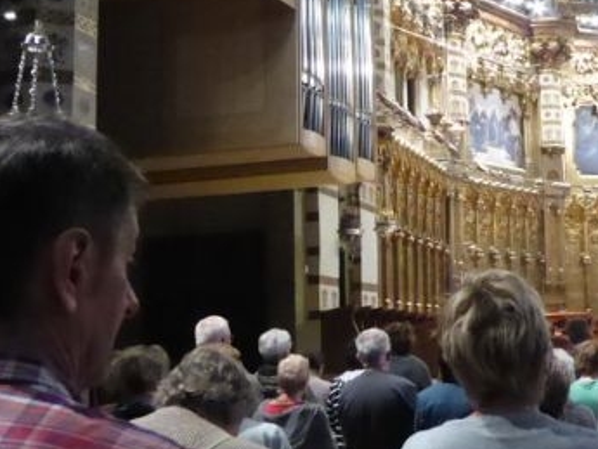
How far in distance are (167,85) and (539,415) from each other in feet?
24.9

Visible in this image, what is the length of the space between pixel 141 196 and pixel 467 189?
17.4 metres

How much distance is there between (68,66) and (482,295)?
5.57 meters

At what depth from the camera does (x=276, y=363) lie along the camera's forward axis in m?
5.99

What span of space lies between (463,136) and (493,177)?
140 centimetres

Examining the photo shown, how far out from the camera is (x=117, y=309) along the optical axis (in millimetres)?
1396

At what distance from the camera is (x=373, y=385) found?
4.64 m

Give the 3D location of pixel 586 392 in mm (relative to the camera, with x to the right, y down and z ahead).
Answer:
(1610, 945, 5158)

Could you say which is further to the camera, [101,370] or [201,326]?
[201,326]

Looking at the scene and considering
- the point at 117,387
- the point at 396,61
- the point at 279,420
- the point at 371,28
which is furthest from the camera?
the point at 396,61

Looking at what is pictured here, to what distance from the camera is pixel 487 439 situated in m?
2.10

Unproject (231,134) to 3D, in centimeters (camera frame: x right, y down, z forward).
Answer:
(-61, -84, 898)

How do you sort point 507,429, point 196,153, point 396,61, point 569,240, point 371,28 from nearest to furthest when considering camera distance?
point 507,429, point 196,153, point 371,28, point 396,61, point 569,240

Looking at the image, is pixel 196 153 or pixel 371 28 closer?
pixel 196 153

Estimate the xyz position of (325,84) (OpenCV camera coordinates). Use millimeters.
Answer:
(273, -1409, 9539)

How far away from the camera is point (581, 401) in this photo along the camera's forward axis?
5.08m

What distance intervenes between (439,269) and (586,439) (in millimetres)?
14808

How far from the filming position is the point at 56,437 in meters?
1.15

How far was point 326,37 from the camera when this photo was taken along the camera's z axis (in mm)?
9870

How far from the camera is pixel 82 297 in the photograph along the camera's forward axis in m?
1.33

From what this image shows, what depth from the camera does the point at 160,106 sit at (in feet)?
30.8

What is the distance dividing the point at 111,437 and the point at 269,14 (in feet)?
26.8

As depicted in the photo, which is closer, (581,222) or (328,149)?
(328,149)
